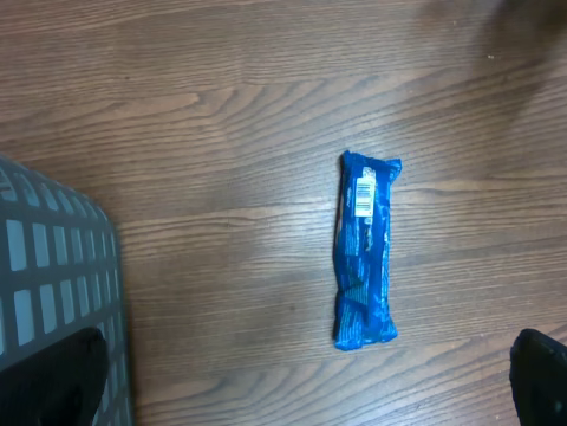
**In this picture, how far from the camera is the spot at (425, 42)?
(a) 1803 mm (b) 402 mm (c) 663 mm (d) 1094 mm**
b

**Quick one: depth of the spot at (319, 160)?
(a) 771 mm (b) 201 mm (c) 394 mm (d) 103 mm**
c

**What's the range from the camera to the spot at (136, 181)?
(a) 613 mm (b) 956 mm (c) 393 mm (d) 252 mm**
c

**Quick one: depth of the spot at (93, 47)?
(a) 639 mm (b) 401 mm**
b

